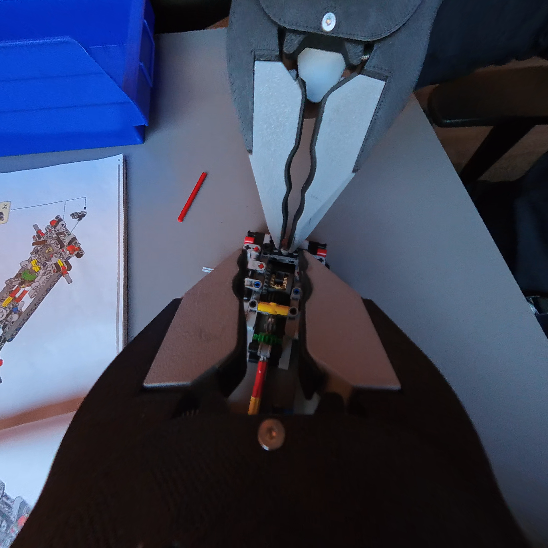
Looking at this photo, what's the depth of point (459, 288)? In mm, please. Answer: I'd estimate 213 mm.
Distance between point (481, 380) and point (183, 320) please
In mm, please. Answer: Just about 239 mm.
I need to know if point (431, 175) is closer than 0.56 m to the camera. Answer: yes
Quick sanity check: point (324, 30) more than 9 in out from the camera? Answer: no
